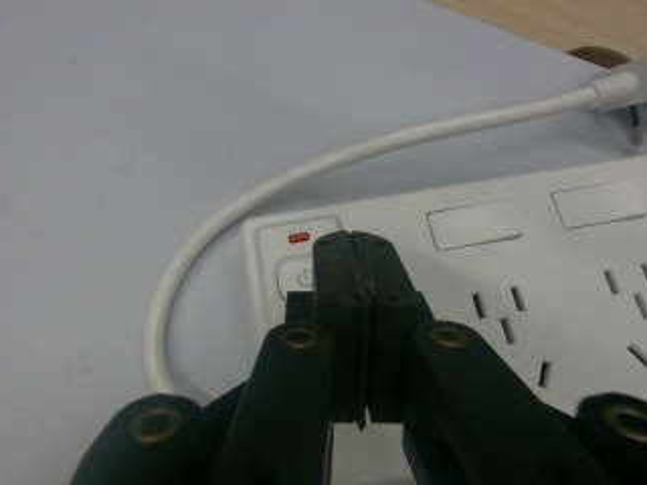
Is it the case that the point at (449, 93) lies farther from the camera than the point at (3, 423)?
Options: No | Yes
Yes
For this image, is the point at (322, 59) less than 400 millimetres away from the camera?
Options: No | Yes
Yes
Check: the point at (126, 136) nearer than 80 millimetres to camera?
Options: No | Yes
No
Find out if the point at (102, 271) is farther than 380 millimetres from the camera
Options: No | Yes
No
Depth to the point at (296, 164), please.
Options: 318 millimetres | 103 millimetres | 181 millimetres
181 millimetres
